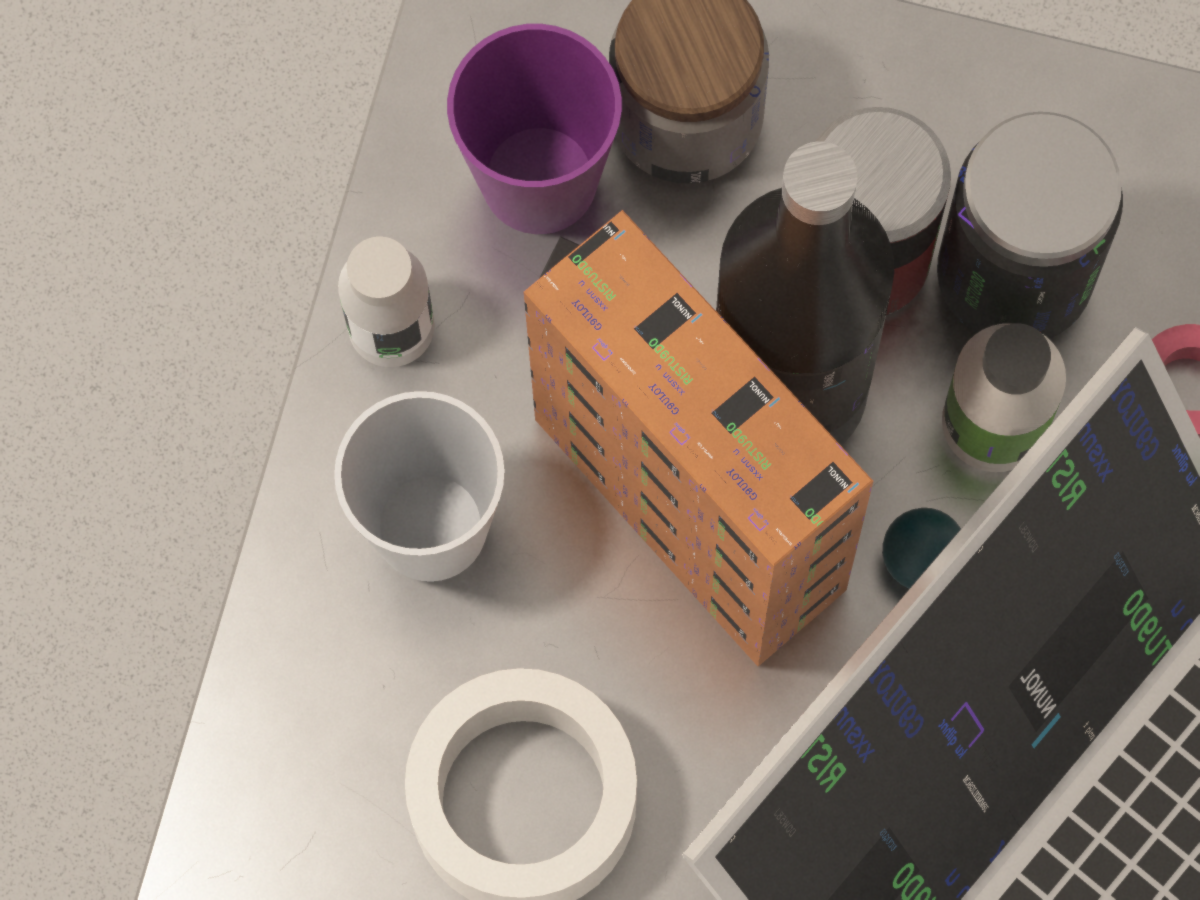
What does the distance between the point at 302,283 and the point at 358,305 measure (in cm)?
91.4

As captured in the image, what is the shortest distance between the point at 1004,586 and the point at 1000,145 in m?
0.21

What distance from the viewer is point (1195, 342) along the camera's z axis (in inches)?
69.08

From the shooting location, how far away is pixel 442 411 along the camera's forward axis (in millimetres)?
1679

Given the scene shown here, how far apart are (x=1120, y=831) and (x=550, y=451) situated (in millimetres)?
325

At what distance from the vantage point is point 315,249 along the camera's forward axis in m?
2.62

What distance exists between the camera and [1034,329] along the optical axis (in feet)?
5.46

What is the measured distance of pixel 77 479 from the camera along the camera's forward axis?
2.58 m

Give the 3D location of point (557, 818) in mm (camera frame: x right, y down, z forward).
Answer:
(-20, 173, 1714)

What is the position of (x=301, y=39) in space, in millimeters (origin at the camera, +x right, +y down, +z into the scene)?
(-218, -299, 2664)

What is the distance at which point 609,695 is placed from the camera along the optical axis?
1.73 m

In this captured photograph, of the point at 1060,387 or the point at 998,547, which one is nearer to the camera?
the point at 998,547

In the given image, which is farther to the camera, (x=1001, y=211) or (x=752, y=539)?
(x=1001, y=211)

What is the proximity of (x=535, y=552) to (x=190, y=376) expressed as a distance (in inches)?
35.10

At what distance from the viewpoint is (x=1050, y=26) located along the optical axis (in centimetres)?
266.2

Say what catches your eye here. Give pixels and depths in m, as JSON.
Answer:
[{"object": "cup", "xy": [535, 123], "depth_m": 1.798}, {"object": "jar", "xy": [1030, 224], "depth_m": 1.655}]

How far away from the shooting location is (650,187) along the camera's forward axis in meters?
1.80

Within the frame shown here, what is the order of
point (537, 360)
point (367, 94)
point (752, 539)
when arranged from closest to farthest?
point (752, 539)
point (537, 360)
point (367, 94)
